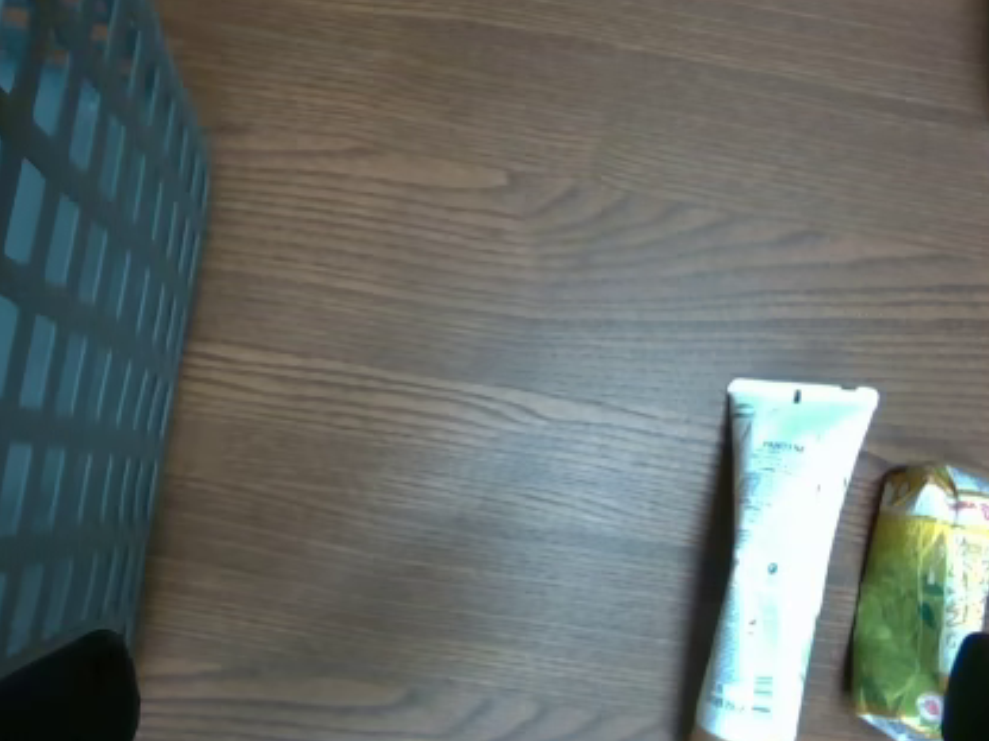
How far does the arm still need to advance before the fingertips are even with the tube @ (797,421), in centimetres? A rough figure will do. 28 centimetres
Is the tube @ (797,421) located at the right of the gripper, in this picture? Yep
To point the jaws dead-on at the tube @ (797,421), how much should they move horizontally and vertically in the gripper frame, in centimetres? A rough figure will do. 14 centimetres to the right / 11 centimetres down
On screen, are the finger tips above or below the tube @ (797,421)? Below
